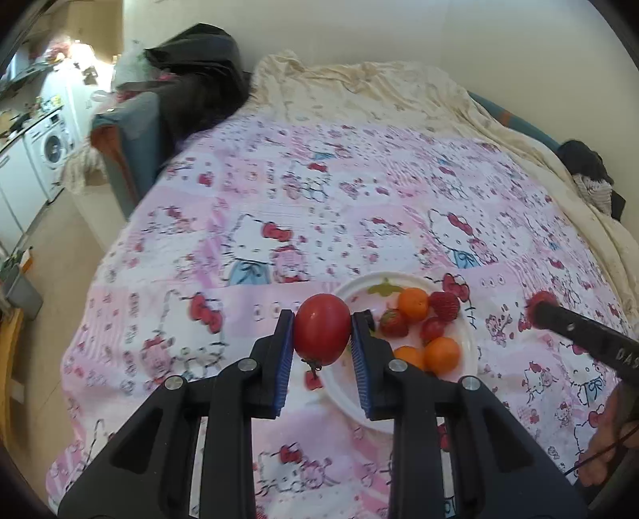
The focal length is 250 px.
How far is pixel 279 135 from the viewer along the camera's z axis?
0.60 meters

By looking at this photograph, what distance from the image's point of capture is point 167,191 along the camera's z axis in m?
0.32

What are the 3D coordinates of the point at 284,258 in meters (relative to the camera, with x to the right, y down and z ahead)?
(-0.045, 0.003, 0.303)

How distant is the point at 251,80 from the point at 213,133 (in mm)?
796

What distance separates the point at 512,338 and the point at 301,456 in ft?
1.04

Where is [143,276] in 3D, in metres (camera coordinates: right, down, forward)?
(-0.216, 0.024, 0.243)

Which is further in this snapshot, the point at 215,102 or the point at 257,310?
the point at 215,102

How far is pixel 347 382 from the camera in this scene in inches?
8.97

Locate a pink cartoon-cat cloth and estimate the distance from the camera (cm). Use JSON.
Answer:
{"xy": [360, 208], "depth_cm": 41.2}

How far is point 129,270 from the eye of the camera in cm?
24.2

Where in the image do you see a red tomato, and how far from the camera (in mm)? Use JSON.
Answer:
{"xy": [322, 334], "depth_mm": 108}

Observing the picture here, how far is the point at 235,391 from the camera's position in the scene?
0.202 feet

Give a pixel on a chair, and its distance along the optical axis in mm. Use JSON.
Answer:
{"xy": [192, 96], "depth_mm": 593}

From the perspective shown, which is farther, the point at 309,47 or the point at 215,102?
the point at 309,47

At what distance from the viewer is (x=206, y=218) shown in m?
0.32

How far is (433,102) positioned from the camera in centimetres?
103.6

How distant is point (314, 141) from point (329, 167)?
0.15 meters

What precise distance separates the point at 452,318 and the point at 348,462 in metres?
0.20

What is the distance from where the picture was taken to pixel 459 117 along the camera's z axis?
0.97m

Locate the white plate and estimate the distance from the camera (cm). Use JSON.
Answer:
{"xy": [471, 347], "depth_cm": 24.3}

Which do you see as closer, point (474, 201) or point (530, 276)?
point (530, 276)

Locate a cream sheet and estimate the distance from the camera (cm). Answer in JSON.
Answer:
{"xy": [360, 88], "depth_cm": 105.8}

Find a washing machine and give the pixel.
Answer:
[48,148]
